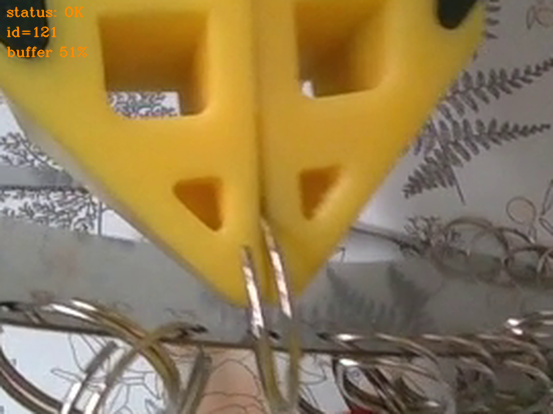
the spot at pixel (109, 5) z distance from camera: 2.9 inches
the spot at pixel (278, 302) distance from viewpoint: 3.4 inches
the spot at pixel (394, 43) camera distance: 3.2 inches
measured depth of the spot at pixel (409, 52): 3.3 inches
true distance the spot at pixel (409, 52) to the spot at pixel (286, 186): 0.8 inches
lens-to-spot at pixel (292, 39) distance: 3.1 inches
